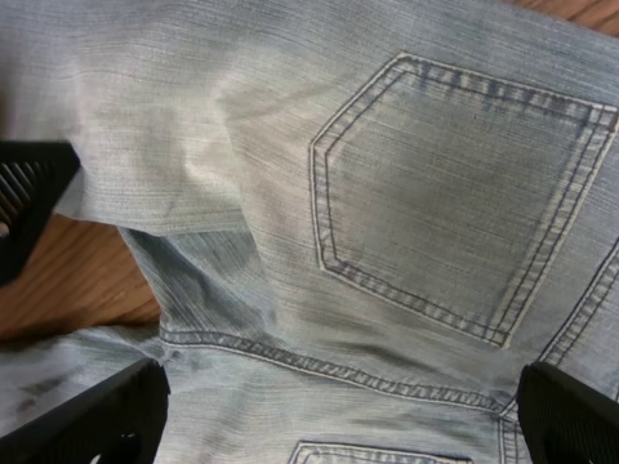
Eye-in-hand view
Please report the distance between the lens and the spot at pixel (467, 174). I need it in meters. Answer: about 0.217 m
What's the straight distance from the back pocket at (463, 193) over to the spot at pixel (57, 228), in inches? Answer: about 10.2 in
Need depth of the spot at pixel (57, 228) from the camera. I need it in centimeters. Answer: about 28.8 cm
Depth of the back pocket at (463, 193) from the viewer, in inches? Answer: about 8.6 in
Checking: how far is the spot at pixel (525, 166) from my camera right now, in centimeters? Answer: about 20.9 cm
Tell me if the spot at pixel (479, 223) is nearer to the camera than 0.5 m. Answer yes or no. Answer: yes
